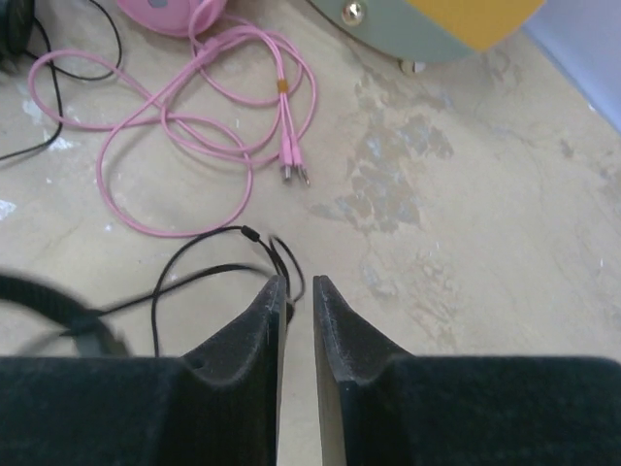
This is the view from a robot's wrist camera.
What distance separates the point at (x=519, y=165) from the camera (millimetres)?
474 millimetres
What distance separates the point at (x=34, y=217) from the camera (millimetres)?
354 millimetres
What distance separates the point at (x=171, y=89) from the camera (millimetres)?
386 millimetres
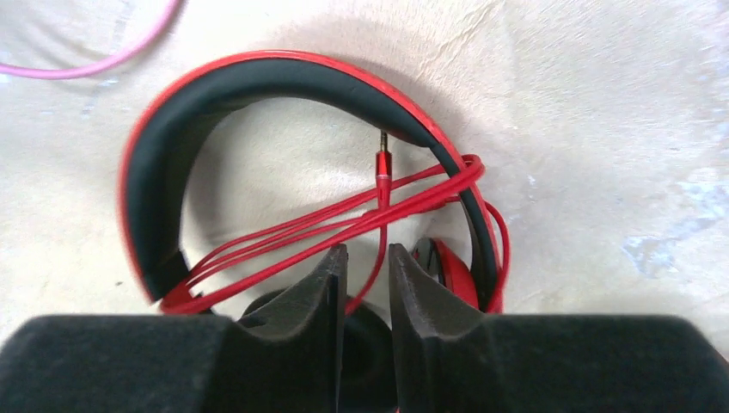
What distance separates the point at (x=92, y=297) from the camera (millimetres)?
244 millimetres
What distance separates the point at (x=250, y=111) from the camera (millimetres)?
179 millimetres
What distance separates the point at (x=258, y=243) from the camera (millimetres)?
212 millimetres
